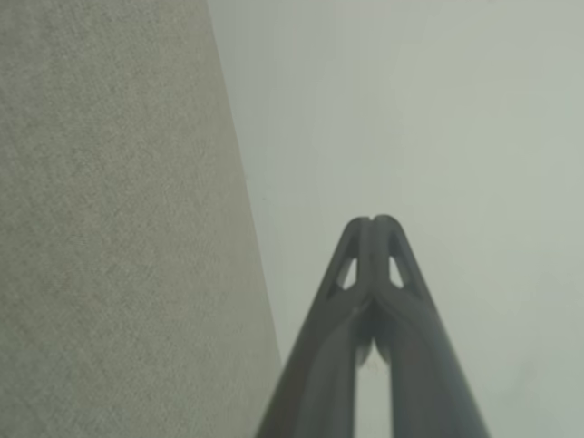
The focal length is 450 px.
Given the spot at pixel (32, 181) and the spot at pixel (220, 200), return the one closer to the camera.
The spot at pixel (32, 181).
camera to the spot at pixel (131, 67) longer than camera to the spot at pixel (560, 42)?
Nope.
From the camera, how far is the spot at pixel (170, 365)?
Approx. 28.5 centimetres.
